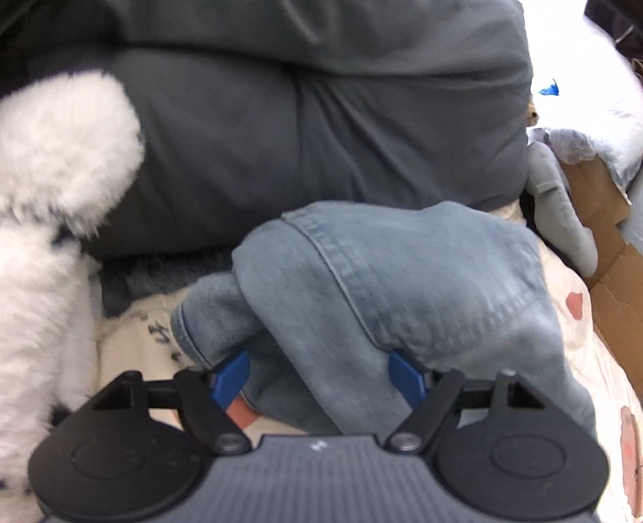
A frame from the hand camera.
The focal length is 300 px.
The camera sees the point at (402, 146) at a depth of 31.0 centimeters.
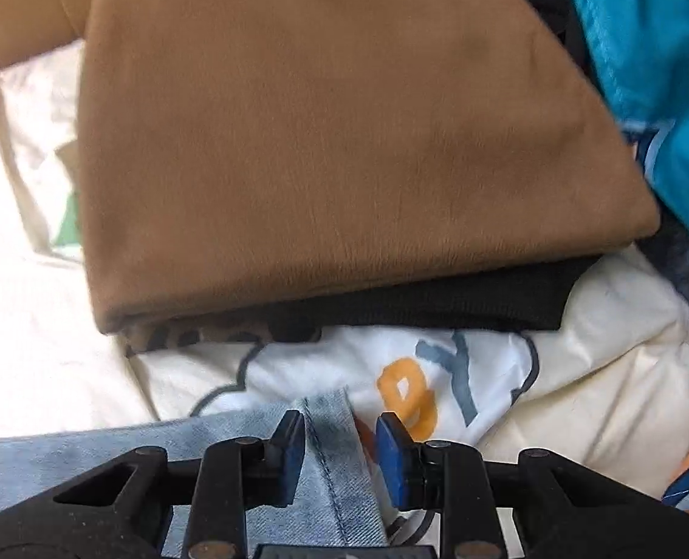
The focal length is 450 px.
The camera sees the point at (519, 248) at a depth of 17.5 centimeters.
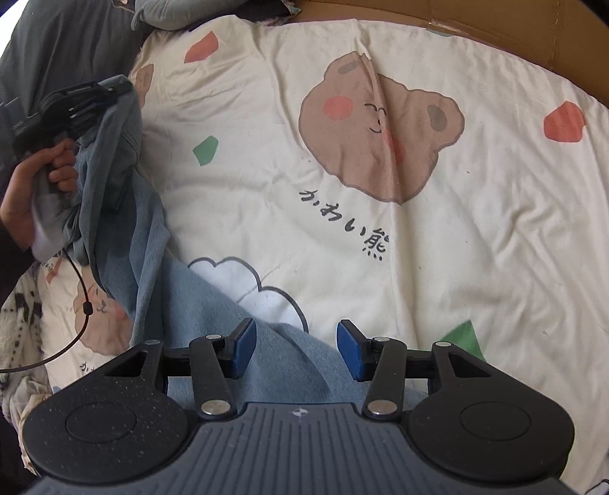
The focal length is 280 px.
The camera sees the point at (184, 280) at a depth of 27.0 centimeters.
